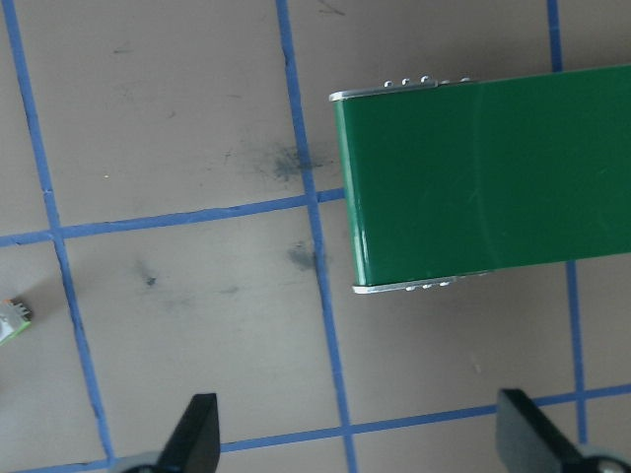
[INFO] depth to the spot at pixel (96, 324): 0.441 metres
[INFO] closer to viewer the spot at pixel (459, 240) vs the spot at pixel (187, 393): The spot at pixel (459, 240)
[INFO] depth at the spot at pixel (205, 61): 0.410 metres
[INFO] depth to the spot at pixel (382, 323): 0.447 metres
[INFO] the spot at pixel (255, 385) distance from lens: 0.453 metres
